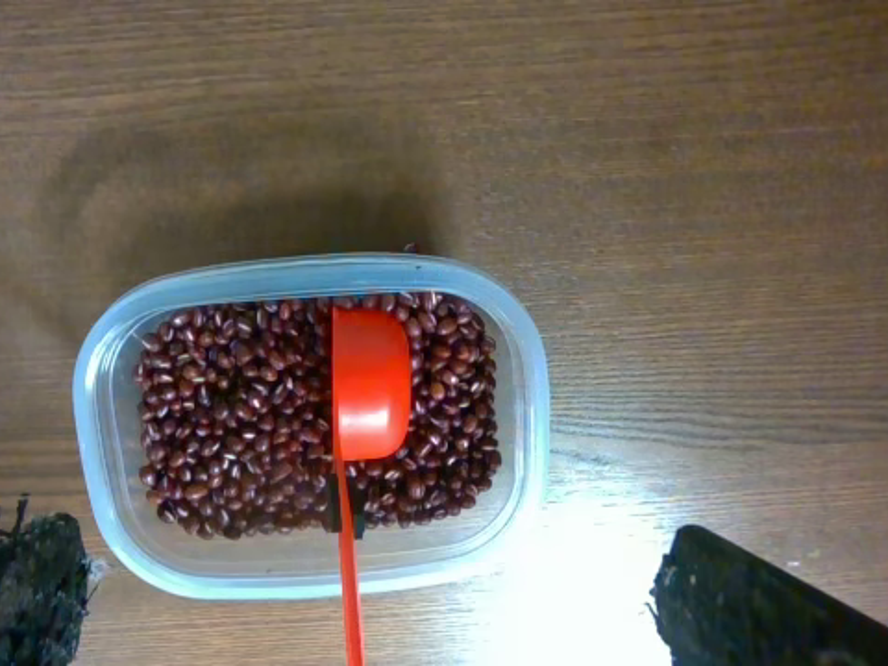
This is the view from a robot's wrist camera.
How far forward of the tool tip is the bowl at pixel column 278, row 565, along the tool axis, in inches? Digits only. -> 3.8
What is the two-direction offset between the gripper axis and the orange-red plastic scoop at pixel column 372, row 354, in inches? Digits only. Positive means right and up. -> -0.1, -0.9
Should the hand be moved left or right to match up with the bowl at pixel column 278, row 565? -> left
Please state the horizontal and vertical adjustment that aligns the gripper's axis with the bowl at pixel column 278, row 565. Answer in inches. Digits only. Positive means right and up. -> -1.6, -4.1
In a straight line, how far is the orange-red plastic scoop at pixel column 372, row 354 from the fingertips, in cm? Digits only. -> 11.7
